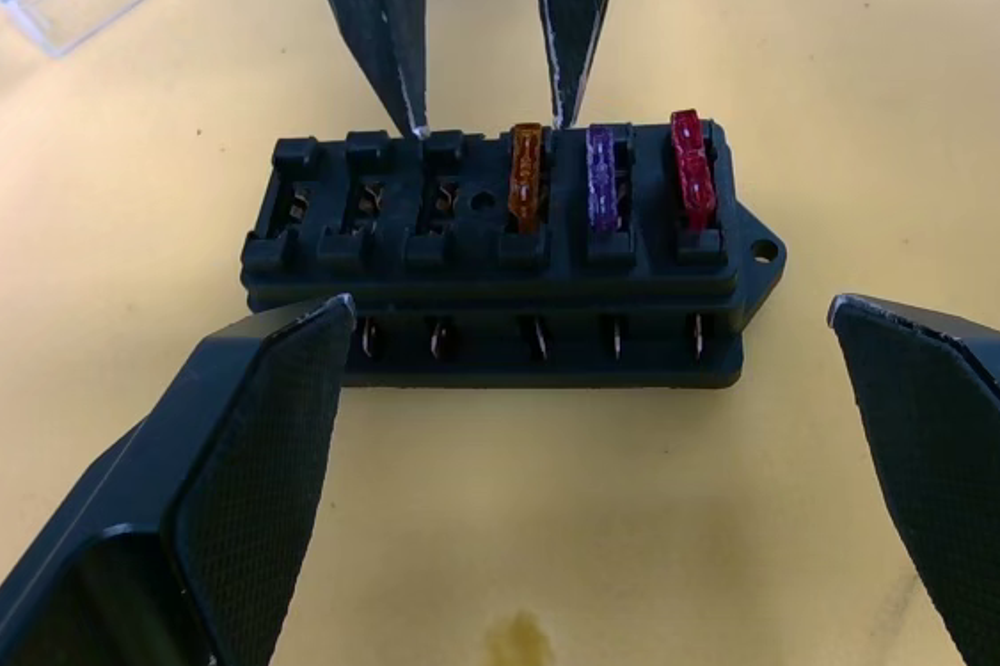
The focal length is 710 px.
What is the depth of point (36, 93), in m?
0.211
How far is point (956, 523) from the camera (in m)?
0.072
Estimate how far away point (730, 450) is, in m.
0.125
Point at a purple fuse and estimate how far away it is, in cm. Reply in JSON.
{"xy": [597, 141], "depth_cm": 12.4}
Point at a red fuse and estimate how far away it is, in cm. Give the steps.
Pixel: (693, 164)
Opposite edges: (681, 110), (705, 227)
Span in pixels = √((705 − 681)² + (227 − 110)²) = 119 px
True span ≈ 2.1 cm
Depth = focal length × true span / span in pixels = 710 × 2.1 / 119 = 12.5 cm
